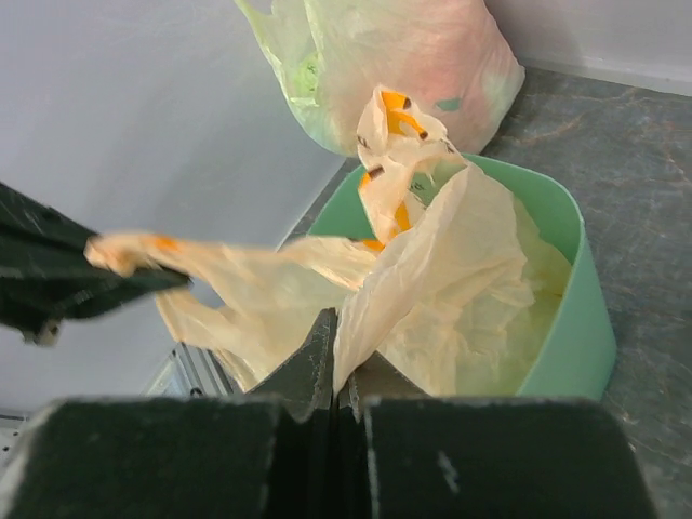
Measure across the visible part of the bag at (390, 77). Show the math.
Actual size ≈ 34.1 cm
Endpoints: (277, 77), (523, 77)
Apparent size = 523 − 277 = 246 px
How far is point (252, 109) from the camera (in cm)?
73.2
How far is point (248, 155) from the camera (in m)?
0.77
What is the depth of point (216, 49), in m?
0.66
